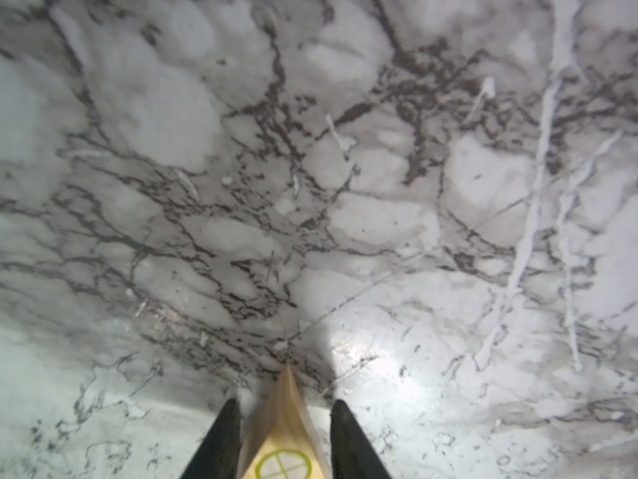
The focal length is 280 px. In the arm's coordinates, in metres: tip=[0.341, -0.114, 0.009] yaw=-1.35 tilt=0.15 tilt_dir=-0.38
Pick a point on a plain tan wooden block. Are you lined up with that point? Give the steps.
Plain tan wooden block: pixel (283, 432)
Spot straight below the gripper: (281, 418)
Gap right in the picture ≈ 0.000 m
Gap up in the picture ≈ 0.008 m (as if seen from straight overhead; perspective puts the point's pixel below the landing spot)
Picture right, in the arm's axes = (cos(yaw), sin(yaw)) = (cos(-1.35), sin(-1.35)) = (0.219, -0.976)
Picture up, in the arm's axes = (-sin(yaw), cos(yaw)) = (0.976, 0.219)
Move = gap right * picture right + gap up * picture up = 0.000 * (0.219, -0.976) + 0.008 * (0.976, 0.219) = (0.008, 0.002) m
Goal = tip + move = (0.341, -0.114) + (0.008, 0.002) = (0.349, -0.112) m
Length of the move = sqrt(0.008^2 + 0.002^2) = 0.008 m
Lined up (within 0.02 m)? 0.008 < 0.02, so yes
